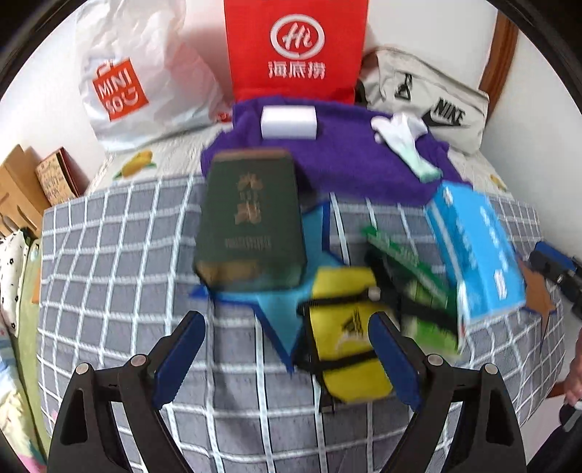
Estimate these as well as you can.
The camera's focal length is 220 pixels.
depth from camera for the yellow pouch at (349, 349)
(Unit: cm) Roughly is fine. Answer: 14 cm
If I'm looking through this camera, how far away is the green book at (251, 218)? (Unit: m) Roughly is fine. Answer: 0.16 m
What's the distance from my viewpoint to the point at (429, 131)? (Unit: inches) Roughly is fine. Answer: 12 in
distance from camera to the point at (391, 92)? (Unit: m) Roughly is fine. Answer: 0.31 m
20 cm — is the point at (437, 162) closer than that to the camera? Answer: No
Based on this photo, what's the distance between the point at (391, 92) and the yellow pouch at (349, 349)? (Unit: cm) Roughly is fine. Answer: 43 cm
